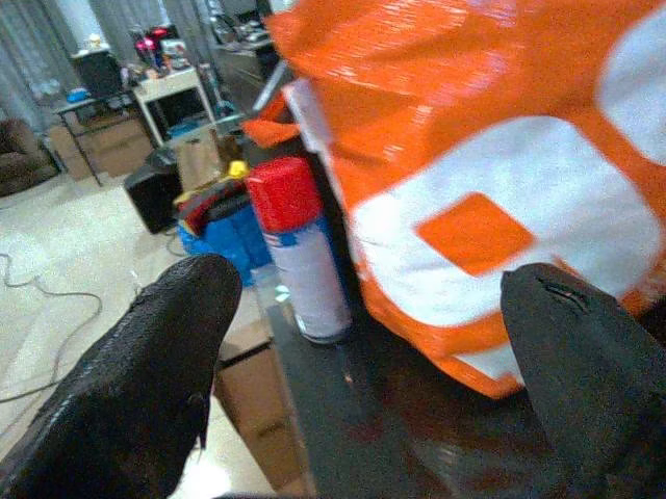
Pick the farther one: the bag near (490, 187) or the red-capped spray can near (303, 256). It would be the red-capped spray can.
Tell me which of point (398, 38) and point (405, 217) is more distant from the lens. Point (405, 217) is further.
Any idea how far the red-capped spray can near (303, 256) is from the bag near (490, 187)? roughly 19.0 centimeters
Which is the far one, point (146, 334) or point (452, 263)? point (452, 263)
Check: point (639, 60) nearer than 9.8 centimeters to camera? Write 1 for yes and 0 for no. 0
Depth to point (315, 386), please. Its depth is about 41.2 centimeters.
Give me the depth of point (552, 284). 8.2 centimeters from the camera.
